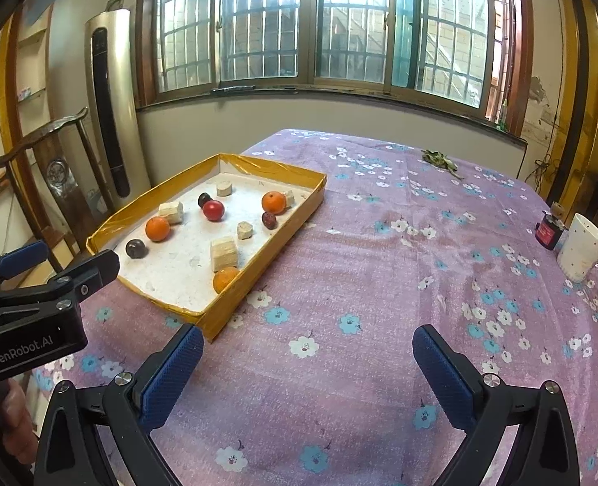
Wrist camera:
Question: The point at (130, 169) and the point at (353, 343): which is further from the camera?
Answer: The point at (130, 169)

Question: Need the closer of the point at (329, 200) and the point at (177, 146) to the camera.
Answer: The point at (329, 200)

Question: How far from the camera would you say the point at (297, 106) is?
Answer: 130.3 cm

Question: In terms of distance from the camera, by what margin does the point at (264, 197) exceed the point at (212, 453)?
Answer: 23.6 cm

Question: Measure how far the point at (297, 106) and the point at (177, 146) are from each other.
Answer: 96.7 cm

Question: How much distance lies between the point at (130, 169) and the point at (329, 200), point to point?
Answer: 178.0 cm

